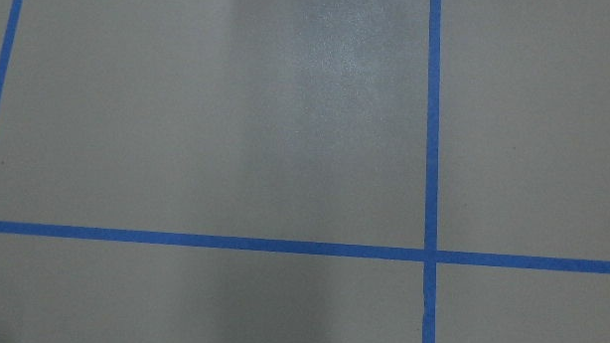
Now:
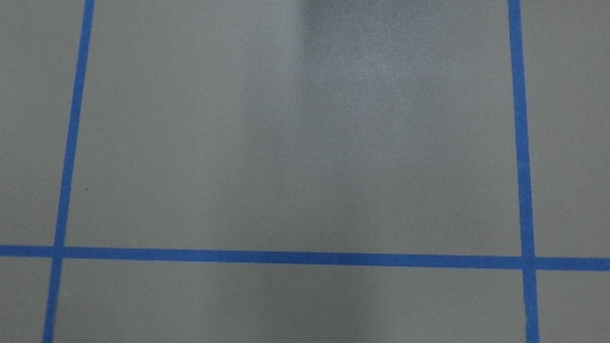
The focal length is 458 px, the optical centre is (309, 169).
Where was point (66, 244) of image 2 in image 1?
out of view
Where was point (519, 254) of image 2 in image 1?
[422, 246]
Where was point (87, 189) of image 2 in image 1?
[4, 163]
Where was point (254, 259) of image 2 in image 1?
[166, 241]
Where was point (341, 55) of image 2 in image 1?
[267, 46]
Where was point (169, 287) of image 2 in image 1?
[79, 265]
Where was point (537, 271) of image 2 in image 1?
[438, 264]
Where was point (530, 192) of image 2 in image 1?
[436, 188]
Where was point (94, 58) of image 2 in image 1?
[22, 33]
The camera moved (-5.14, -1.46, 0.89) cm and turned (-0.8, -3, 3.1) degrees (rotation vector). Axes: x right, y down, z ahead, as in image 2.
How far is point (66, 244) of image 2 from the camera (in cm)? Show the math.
In image 1: out of view, so can't triangulate
Depth ≈ 41.1 cm
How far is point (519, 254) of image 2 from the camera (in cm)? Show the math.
In image 1: (422, 246)
Lens distortion: small
Without the rotation = (422, 246) rotated by (0.8, 3, -3.1) degrees = (451, 234)
Shift in x = 451 − 519 = -68 px
Pixels from centre = 451 − 309 = 142 px
Depth = (focal length × move right − pixels from centre × move ahead) ÷ shift = (458 × (-5.14) − 142 × 0.89) ÷ (-68) = (-2354.12 − 126.38) ÷ (-68) = -2480.5 ÷ (-68) = 36.5 cm
